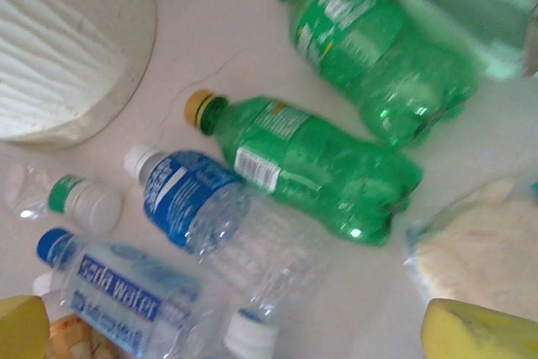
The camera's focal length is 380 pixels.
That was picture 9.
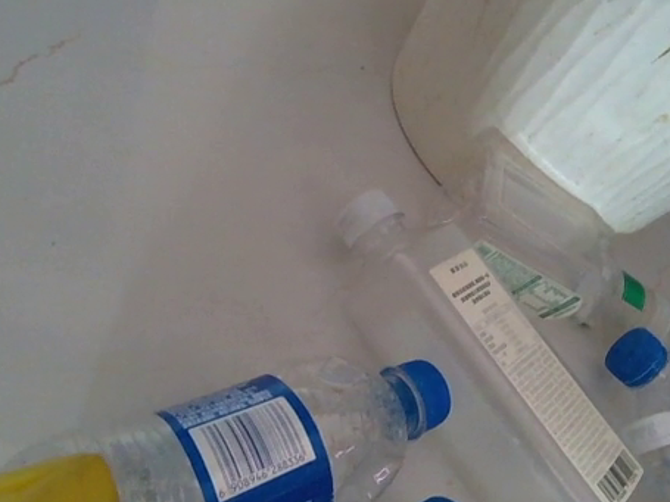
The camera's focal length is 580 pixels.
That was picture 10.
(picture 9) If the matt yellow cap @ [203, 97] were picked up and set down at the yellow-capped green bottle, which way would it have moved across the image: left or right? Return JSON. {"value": "right"}
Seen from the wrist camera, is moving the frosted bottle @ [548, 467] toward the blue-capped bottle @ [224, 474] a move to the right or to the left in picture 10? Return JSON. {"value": "left"}
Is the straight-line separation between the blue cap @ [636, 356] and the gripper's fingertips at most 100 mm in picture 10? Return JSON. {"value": false}
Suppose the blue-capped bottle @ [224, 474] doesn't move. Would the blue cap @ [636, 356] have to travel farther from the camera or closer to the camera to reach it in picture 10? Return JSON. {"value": "closer"}
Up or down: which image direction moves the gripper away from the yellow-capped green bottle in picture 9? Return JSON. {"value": "down"}
